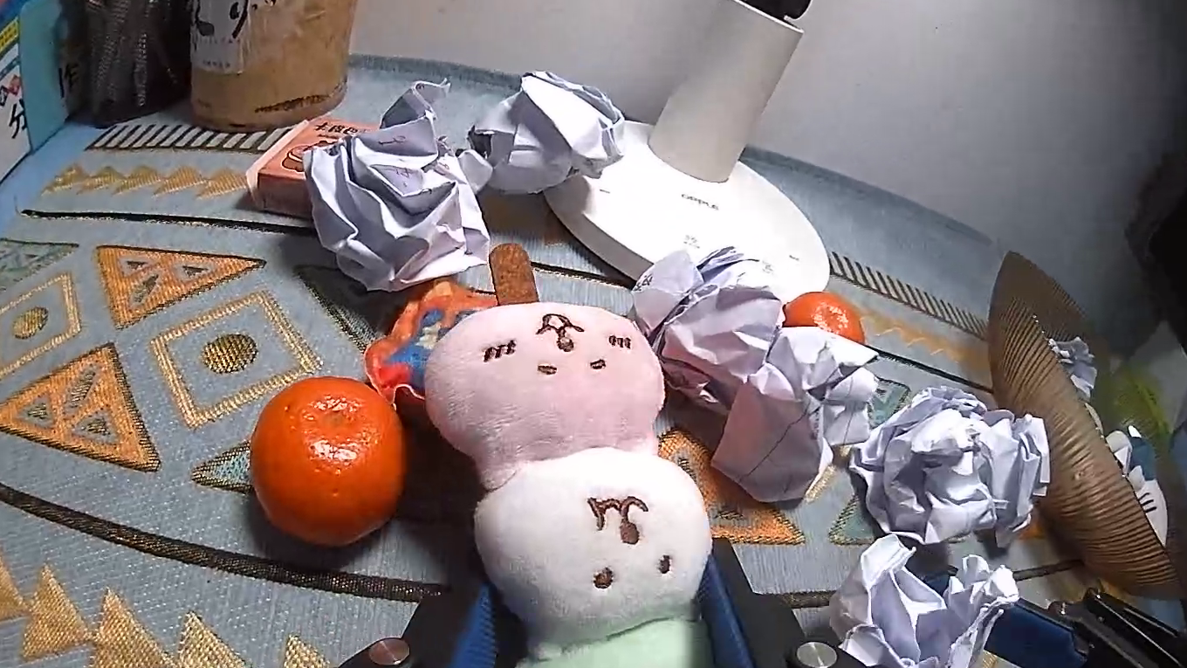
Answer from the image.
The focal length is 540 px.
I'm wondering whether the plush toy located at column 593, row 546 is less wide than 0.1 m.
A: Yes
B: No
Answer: A: Yes
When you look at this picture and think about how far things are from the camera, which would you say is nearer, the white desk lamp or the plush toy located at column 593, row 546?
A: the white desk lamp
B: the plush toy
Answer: B: the plush toy
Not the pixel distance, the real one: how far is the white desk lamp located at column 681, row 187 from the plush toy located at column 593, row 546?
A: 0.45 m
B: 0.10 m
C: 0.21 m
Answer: C: 0.21 m
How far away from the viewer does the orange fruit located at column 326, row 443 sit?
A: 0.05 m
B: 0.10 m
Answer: B: 0.10 m
